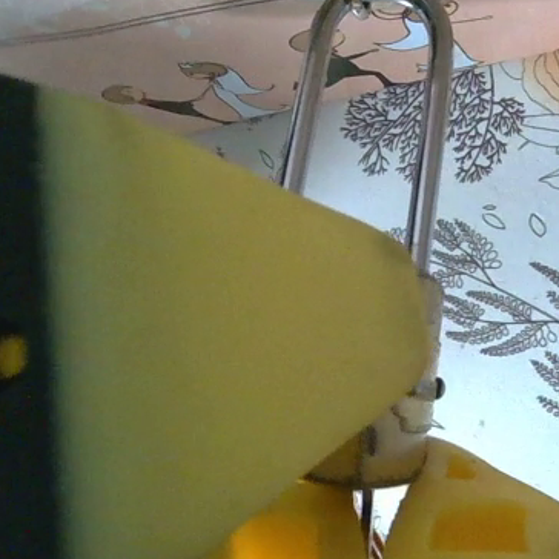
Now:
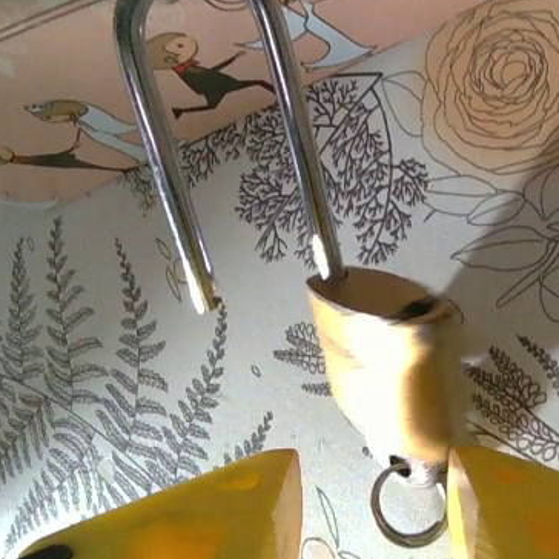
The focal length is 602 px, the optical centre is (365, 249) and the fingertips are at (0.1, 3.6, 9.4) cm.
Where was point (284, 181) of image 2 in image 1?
[391, 108]
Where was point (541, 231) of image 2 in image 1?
out of view
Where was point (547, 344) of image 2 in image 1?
out of view
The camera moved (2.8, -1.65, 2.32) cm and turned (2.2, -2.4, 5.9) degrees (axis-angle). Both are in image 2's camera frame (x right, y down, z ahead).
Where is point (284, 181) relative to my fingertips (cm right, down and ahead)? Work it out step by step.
Same point in image 1: (391, 108)
Lens distortion: small
With the camera's turn undone = (391, 108) rotated by (-2.2, 2.4, -5.9) degrees = (403, 129)
Shift in x = 403 - 284 = 119 px
Pixels from centre = 403 - 365 = 38 px
Depth = (focal length * move right - pixels from centre * move ahead) / shift = (602 * 2.8 - 38 * 2.32) / 119 = (1685.6 - 88.16) / 119 = 1597.44 / 119 = 13.4 cm
Right of the camera = (x - centre x) * depth / focal length = (284 - 365) * 13.4 / 602 = -1.8 cm
Down from the camera = (y - centre y) * depth / focal length = (181 - 249) * 13.4 / 602 = -1.5 cm
Offset = (right, down, depth) - fingertips = (-1.8, -1.5, 13.4) - (0.1, 3.6, 9.4) = (-1.9, -5.1, 4.0) cm
Would closing now pinch that exact spot? no
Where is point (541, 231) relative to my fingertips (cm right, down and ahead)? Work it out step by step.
Same point in image 1: out of view, so can't triangulate
Estimated depth ~ 10.5 cm
Right of the camera = (x - centre x) * depth / focal length = (541 - 365) * 10.5 / 602 = 3.1 cm
Down from the camera = (y - centre y) * depth / focal length = (231 - 249) * 10.5 / 602 = -0.3 cm
Offset = (right, down, depth) - fingertips = (3.1, -0.3, 10.5) - (0.1, 3.6, 9.4) = (3.0, -3.9, 1.1) cm
Would closing now pinch that exact spot? no
